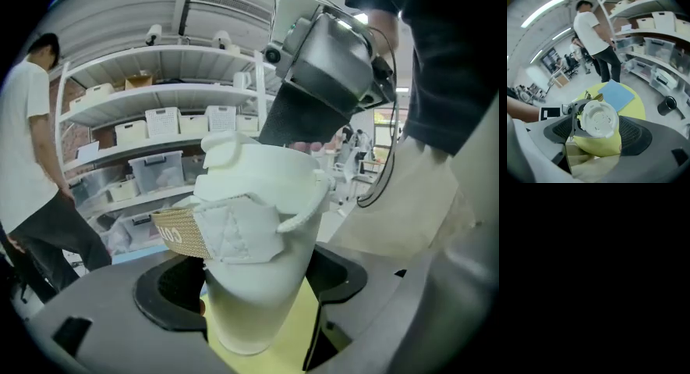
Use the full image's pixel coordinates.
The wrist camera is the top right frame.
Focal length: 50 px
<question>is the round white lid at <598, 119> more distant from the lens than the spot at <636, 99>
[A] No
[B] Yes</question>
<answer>[A] No</answer>
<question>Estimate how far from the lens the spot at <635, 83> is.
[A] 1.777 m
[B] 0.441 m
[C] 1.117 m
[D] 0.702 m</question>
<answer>[C] 1.117 m</answer>
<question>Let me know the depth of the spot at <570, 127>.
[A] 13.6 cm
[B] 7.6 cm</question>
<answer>[B] 7.6 cm</answer>
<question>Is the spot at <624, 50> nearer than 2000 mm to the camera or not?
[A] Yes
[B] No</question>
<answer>[A] Yes</answer>
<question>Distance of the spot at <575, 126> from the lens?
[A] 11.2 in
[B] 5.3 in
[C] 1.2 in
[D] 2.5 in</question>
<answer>[B] 5.3 in</answer>
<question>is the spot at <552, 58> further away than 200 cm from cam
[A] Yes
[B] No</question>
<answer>[A] Yes</answer>
